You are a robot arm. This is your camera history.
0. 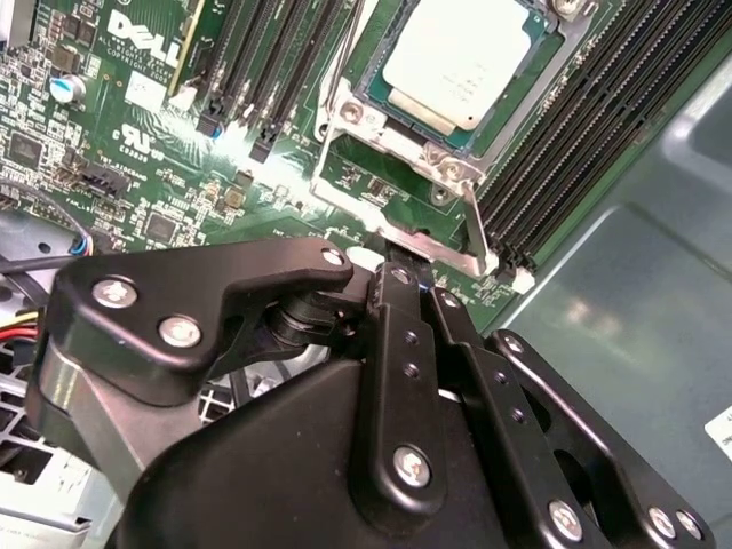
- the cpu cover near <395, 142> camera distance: 17.6 centimetres
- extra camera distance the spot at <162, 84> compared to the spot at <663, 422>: 3.5 centimetres
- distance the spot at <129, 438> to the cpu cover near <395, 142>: 14.3 centimetres
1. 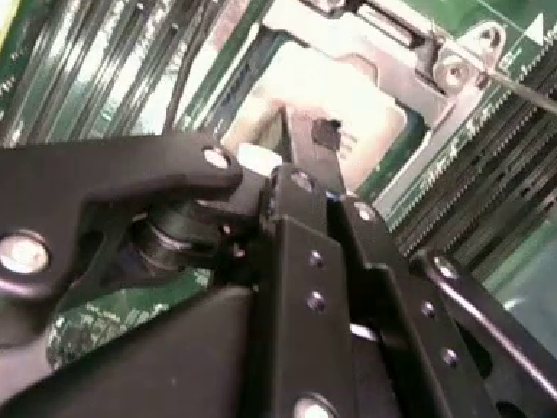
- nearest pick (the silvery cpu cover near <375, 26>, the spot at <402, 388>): the spot at <402, 388>
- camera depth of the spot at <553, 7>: 15.2 centimetres
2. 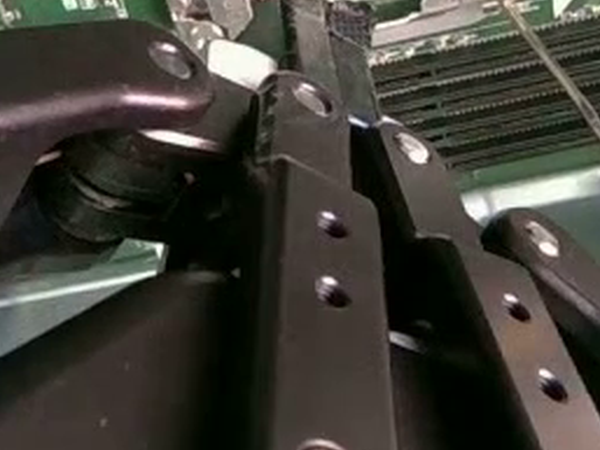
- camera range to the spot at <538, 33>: 23.9 centimetres
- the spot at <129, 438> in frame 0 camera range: 6.2 centimetres
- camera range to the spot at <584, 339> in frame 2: 11.3 centimetres
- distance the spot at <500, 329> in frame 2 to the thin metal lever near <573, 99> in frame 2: 16.1 centimetres
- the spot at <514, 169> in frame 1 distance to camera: 17.6 centimetres
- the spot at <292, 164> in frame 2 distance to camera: 10.1 centimetres
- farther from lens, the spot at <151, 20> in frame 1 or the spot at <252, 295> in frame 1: the spot at <151, 20> in frame 1
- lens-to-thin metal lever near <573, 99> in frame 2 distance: 24.1 centimetres
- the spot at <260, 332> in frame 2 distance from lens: 7.8 centimetres
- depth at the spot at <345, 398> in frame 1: 7.0 centimetres
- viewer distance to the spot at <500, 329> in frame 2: 9.4 centimetres
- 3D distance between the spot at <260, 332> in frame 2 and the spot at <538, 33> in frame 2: 18.3 centimetres
